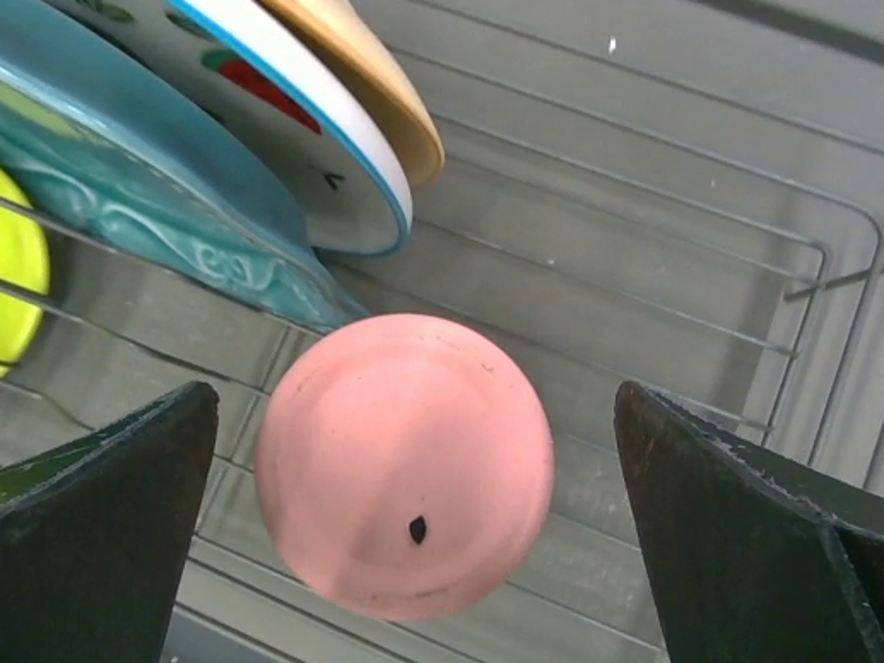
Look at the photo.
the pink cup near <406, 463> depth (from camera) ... 5.3 inches
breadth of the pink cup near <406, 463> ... 2.4 inches
